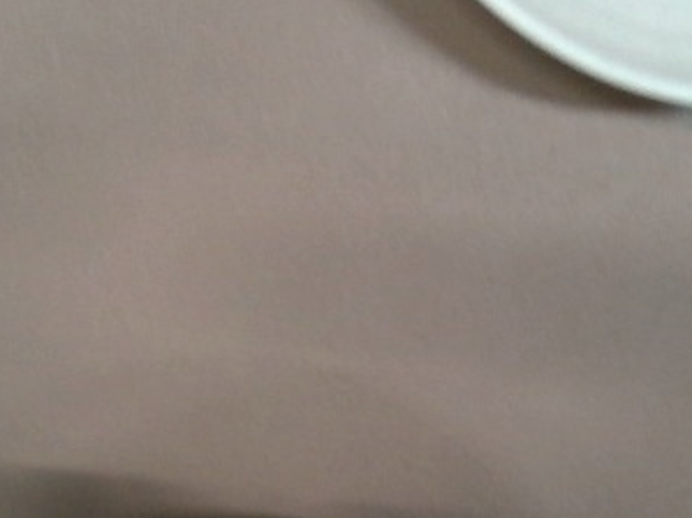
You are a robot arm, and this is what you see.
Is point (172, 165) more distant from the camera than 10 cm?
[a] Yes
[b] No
a
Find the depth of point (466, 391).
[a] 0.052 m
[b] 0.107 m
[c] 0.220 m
c
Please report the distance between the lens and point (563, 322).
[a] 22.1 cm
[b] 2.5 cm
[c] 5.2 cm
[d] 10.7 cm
a
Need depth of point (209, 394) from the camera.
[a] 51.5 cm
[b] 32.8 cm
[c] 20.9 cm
c
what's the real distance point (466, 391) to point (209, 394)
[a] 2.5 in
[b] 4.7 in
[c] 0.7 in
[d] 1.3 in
a
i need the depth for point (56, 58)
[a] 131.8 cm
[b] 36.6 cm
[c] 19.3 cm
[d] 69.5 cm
c
